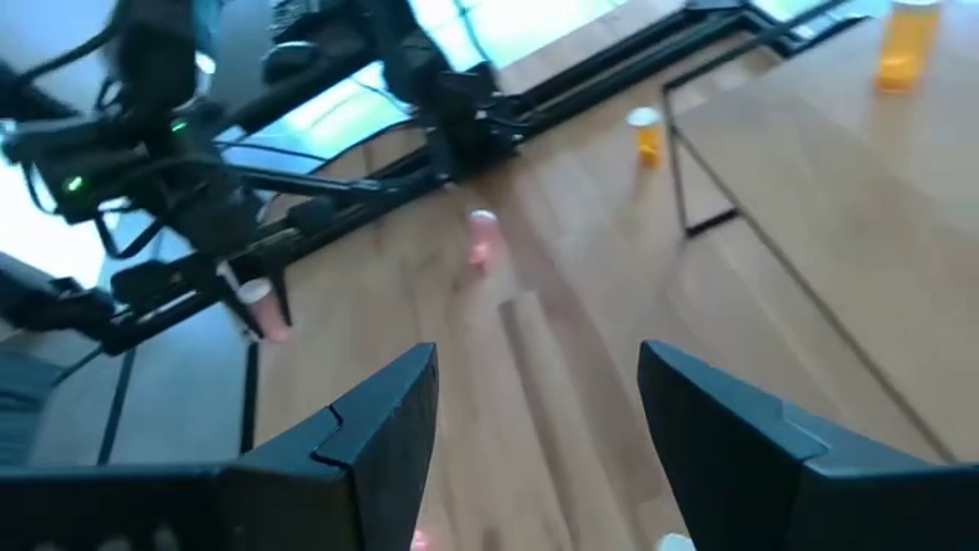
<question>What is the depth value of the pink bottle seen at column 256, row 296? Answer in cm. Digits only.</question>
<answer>41.8</answer>
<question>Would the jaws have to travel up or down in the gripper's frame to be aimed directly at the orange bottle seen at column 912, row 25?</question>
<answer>up</answer>
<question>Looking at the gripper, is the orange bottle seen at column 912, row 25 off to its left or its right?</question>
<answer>right</answer>
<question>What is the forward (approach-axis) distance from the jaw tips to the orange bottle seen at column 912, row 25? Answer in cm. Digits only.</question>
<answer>21.6</answer>
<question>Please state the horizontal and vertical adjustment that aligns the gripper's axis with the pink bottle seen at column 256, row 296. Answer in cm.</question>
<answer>21.8 left; 10.7 down</answer>
